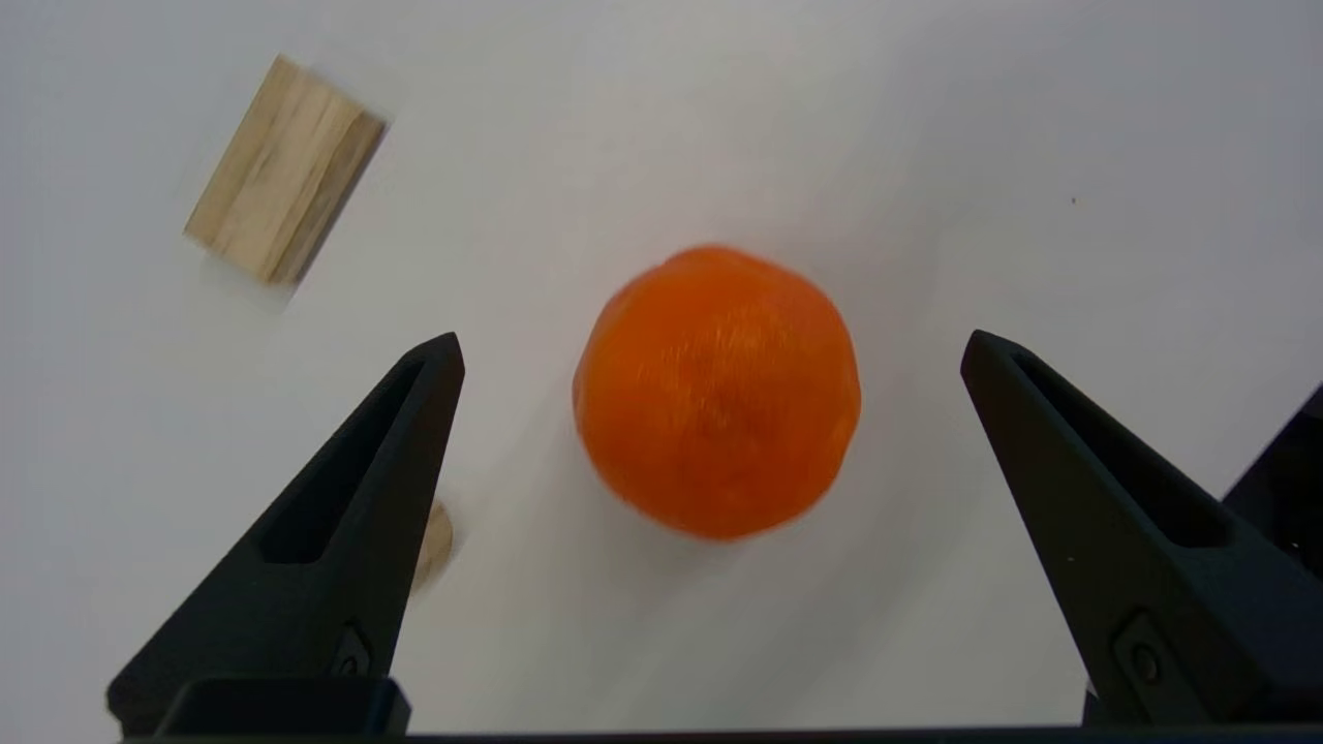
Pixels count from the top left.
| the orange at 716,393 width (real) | 2.6 inches |
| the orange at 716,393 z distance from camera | 5.6 inches |
